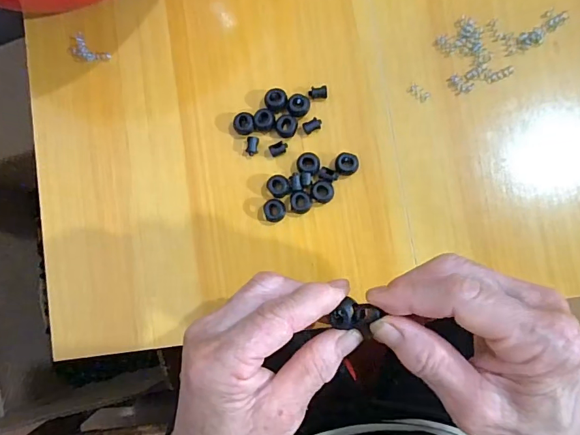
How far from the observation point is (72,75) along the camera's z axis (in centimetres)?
36.1

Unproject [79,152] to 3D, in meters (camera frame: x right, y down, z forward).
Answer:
(-0.177, -0.054, 0.355)

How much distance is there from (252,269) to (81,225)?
148 millimetres

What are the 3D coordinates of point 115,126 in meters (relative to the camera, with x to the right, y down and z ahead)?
(-0.145, -0.076, 0.352)

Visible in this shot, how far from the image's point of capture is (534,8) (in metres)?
0.333

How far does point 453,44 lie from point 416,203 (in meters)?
0.127

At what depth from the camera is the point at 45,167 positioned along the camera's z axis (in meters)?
0.356

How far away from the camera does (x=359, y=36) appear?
344mm

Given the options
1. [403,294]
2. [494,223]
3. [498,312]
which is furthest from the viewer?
[494,223]

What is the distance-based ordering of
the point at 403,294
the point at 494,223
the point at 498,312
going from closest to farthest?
the point at 498,312, the point at 403,294, the point at 494,223

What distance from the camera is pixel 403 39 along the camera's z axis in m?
0.342

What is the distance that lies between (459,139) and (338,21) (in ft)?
0.441

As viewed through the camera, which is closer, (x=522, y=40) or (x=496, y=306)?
(x=496, y=306)

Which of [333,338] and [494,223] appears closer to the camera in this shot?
[333,338]

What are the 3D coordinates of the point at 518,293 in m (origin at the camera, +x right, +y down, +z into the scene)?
(0.106, 0.035, 0.200)

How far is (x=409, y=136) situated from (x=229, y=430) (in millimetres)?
244

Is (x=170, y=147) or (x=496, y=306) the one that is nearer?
(x=496, y=306)

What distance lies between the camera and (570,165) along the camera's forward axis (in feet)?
1.051

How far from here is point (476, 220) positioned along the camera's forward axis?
12.72 inches

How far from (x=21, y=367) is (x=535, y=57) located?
839 mm

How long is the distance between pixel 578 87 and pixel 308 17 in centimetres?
21.2

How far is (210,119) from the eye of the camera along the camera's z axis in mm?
348

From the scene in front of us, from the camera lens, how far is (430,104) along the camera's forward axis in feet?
1.095
